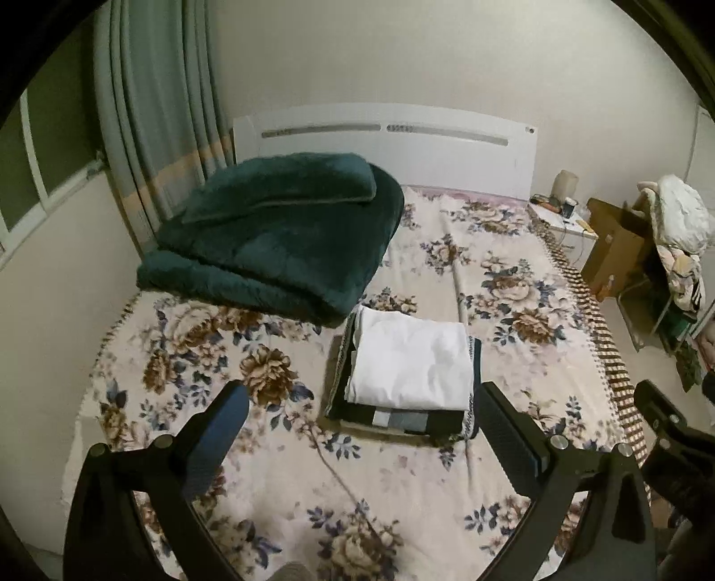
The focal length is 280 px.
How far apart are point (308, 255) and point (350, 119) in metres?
0.965

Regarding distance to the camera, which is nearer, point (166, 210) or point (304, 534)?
point (304, 534)

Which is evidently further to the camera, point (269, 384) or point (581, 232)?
point (581, 232)

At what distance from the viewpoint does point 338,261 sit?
0.671m

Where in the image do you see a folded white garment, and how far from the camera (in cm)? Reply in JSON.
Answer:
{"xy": [413, 362], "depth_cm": 45.5}

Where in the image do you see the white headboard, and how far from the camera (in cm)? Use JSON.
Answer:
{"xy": [384, 147], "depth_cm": 123.5}

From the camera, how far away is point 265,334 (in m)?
0.659

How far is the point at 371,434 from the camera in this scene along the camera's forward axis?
0.496 metres

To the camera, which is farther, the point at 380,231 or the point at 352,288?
the point at 380,231

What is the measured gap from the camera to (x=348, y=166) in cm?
84.4

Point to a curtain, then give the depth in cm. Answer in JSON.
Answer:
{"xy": [156, 134], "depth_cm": 78.5}

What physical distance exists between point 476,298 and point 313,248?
0.470m

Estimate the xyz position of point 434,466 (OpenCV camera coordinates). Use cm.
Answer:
(14.1, 30.3, 44.4)

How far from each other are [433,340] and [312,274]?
32.1 centimetres

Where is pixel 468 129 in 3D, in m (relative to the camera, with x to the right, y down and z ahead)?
(0.554, -0.898, 1.110)

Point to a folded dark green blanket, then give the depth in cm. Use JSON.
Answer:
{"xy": [277, 241], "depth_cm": 68.2}

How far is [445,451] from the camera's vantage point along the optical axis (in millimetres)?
466

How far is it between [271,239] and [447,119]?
3.582 feet

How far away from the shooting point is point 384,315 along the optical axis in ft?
1.702

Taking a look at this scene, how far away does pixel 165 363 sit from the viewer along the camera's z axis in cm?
58.3

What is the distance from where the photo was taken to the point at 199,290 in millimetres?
717
